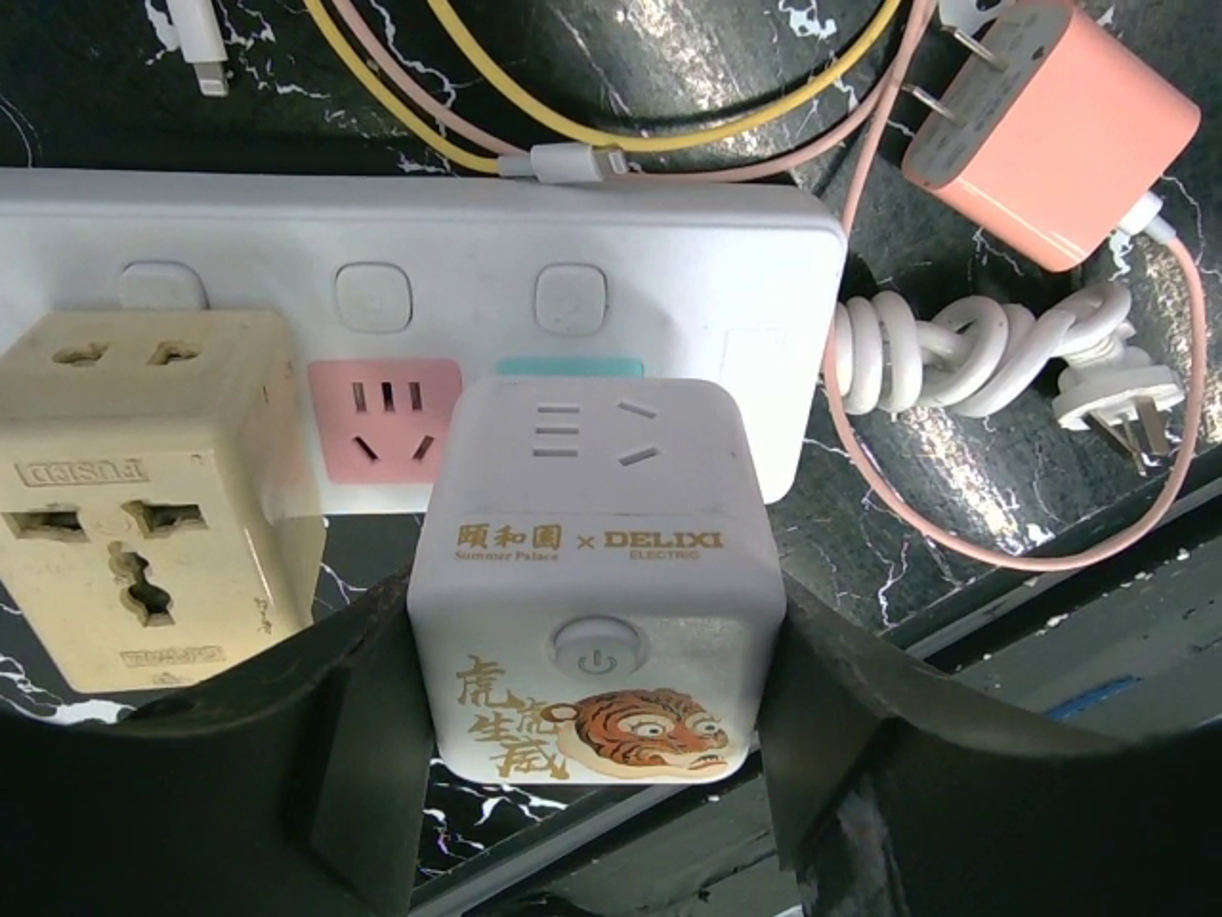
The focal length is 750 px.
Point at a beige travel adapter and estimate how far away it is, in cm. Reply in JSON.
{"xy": [163, 535], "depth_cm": 12.9}
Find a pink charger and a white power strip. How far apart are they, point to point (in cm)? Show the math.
Pink charger: pixel (1054, 128), depth: about 15.5 cm
White power strip: pixel (621, 277), depth: about 16.0 cm
Offset in the image plane: about 9.6 cm
Depth offset = 16.0 - 15.5 = 0.5 cm
Total distance = sqrt(offset in the image plane^2 + depth offset^2) = sqrt(9.6^2 + 0.5^2) = 9.6 cm
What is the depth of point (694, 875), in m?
0.373
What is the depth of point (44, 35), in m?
0.148
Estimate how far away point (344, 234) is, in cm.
14.9
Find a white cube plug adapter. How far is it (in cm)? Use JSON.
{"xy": [596, 593], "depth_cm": 10.5}
